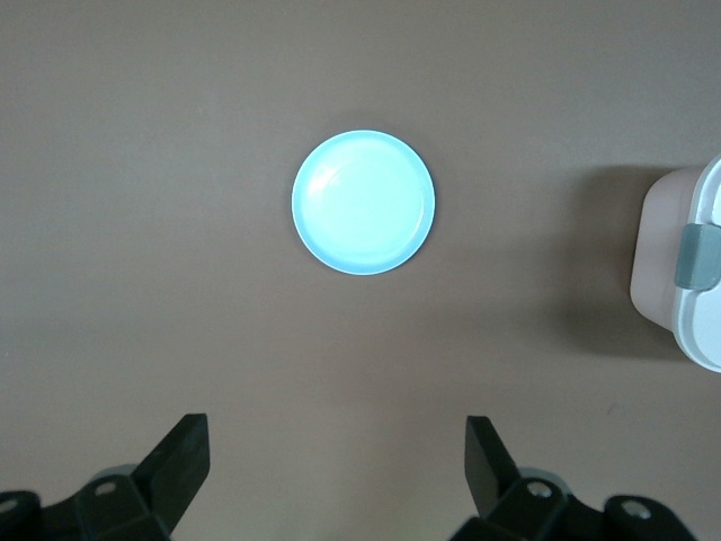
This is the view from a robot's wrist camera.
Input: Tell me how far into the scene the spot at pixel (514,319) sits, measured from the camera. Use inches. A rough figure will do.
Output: 24 in
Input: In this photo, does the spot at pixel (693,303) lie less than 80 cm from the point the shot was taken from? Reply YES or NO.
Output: YES
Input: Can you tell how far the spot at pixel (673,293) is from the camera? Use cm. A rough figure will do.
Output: 46 cm
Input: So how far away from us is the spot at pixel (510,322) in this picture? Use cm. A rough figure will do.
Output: 60 cm
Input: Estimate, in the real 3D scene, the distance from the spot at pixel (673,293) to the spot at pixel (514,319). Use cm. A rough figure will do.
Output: 19 cm
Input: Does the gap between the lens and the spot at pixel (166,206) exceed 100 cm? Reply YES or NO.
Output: NO
